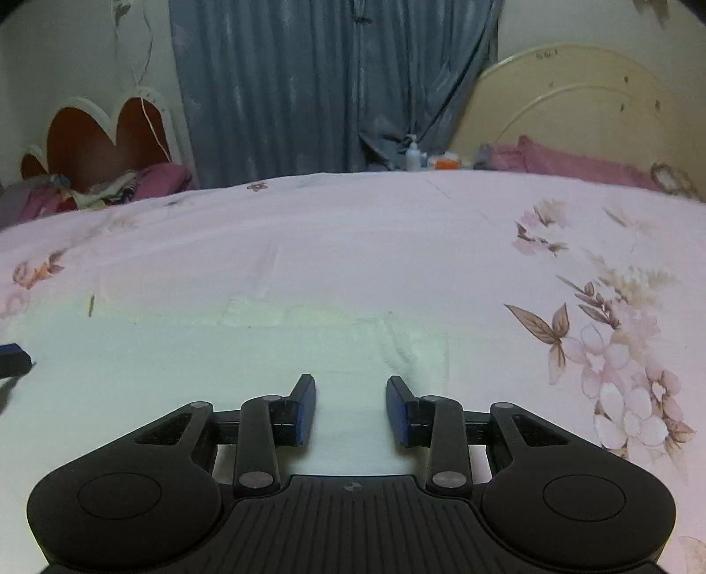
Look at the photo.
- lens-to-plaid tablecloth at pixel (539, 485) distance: Not visible.
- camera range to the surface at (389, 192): 314 mm.
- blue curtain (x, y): (331, 88)
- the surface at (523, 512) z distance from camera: 44 mm.
